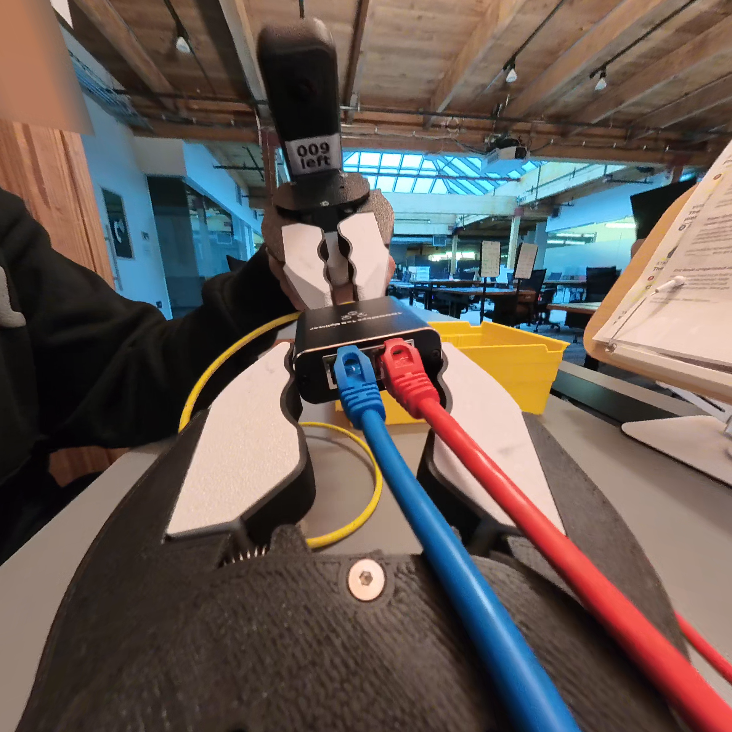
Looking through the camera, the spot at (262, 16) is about 3118 millimeters away.
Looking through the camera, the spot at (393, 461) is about 67 millimeters away.
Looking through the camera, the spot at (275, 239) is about 203 millimeters away.
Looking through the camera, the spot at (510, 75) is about 3705 millimeters away.
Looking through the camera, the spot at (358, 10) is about 3069 millimeters away.
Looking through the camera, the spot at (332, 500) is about 262 millimeters away.
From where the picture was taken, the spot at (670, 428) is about 377 millimeters away.
